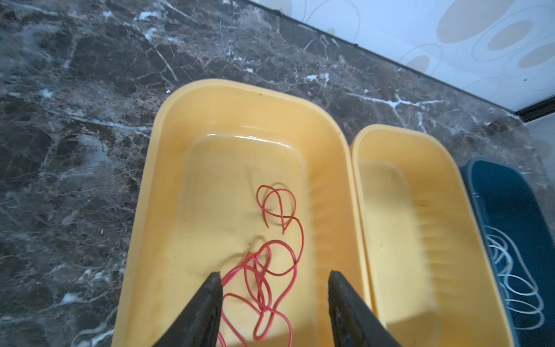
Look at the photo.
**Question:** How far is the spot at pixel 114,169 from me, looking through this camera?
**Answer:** roughly 174 mm

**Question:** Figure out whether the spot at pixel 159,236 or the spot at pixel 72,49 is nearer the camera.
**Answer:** the spot at pixel 159,236

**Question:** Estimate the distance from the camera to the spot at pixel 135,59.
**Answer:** roughly 208 mm

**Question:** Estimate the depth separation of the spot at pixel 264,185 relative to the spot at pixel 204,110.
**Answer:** roughly 38 mm

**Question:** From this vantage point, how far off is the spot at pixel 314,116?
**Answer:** roughly 191 mm

